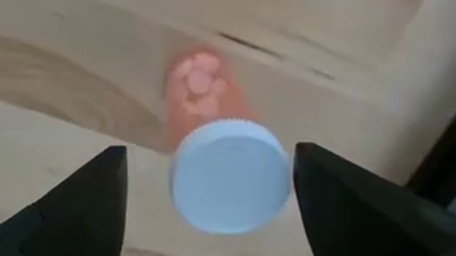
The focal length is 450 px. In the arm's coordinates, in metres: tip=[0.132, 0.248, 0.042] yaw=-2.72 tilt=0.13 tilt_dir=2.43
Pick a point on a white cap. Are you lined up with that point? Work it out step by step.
White cap: pixel (230, 169)
Where the gripper would land: (222, 167)
Gap right in the image ~ 0.000 m
Gap up in the image ~ 0.009 m
Image right, in the arm's axes = (cos(yaw), sin(yaw)) = (cos(-2.72), sin(-2.72)) = (-0.912, -0.409)
Image up, in the arm's axes = (-sin(yaw), cos(yaw)) = (0.409, -0.912)
Move = gap right * image right + gap up * image up = 0.000 * (-0.912, -0.409) + 0.009 * (0.409, -0.912) = (0.004, -0.008) m
Goal = tip + move = (0.132, 0.248) + (0.004, -0.008) = (0.136, 0.240) m
Distance to move = sqrt(0.004**2 + (-0.008)**2) = 0.009 m
Lined up (within 0.02 m)? 0.009 < 0.02, so yes
